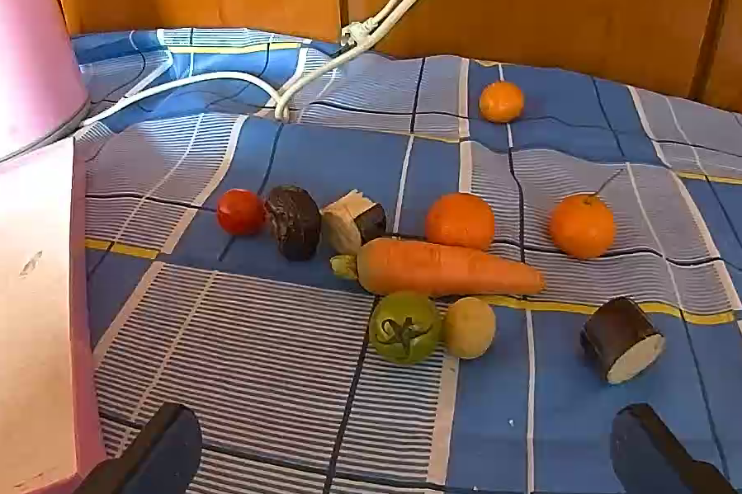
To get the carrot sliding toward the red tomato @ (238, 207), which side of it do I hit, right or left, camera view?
Right.
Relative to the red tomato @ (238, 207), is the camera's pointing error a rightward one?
Yes.
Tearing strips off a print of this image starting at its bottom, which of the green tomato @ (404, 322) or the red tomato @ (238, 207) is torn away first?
The green tomato.
